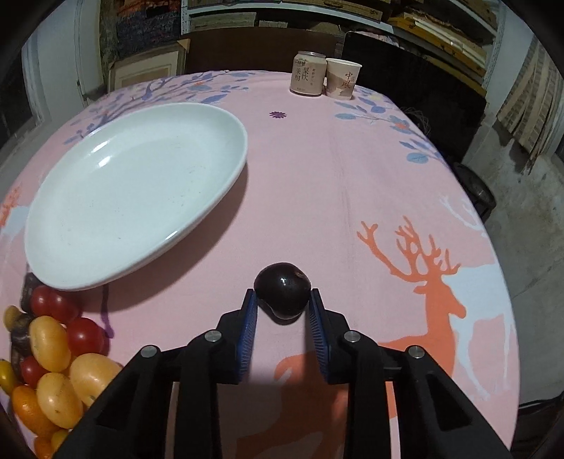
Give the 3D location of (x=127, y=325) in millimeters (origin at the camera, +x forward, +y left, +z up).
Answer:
(110, 105, -57)

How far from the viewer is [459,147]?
3.310 feet

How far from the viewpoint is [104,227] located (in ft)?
0.465

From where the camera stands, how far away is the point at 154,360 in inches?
2.43

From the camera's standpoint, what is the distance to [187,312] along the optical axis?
0.403ft

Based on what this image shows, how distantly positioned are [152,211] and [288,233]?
11.4 cm

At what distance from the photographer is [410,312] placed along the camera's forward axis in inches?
5.26

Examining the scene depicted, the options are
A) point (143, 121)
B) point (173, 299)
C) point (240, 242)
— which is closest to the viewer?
point (173, 299)

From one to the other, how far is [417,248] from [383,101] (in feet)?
1.355

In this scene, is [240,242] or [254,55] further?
[254,55]

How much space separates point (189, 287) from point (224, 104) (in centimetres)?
30.6

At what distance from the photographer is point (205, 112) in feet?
0.705

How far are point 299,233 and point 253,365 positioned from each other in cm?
9.9

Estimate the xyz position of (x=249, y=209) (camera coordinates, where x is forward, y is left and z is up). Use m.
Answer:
(0.174, 0.028, 0.025)

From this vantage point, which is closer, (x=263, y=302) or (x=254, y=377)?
(x=254, y=377)

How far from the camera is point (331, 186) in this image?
19.8 centimetres

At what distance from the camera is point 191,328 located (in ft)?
0.385

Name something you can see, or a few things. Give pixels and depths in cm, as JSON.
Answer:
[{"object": "empty white oval plate", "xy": [134, 187], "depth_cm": 16.9}, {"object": "drink can", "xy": [307, 72], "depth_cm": 31.3}, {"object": "paper cup", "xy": [343, 78], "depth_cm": 31.9}]
